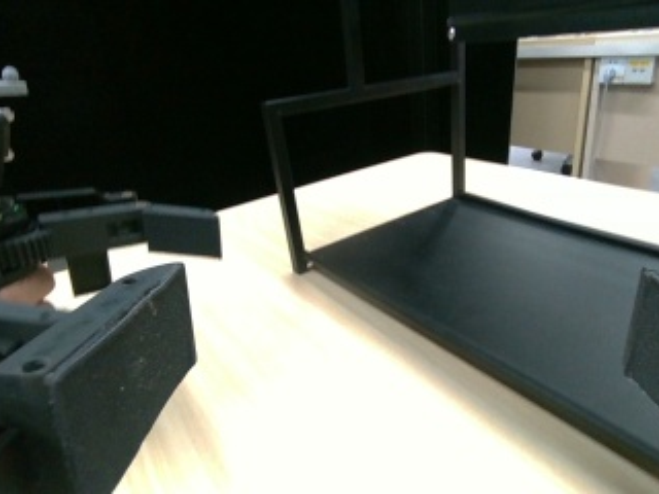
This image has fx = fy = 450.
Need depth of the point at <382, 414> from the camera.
22.2 centimetres.

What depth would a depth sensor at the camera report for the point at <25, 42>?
102.8 centimetres.

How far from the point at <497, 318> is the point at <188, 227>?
18.0 centimetres.

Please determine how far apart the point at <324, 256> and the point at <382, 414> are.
16.2 centimetres.

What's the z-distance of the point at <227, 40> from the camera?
121.6 centimetres.

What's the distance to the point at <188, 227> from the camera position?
22.0 centimetres.

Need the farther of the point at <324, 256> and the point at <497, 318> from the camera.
The point at <324, 256>.

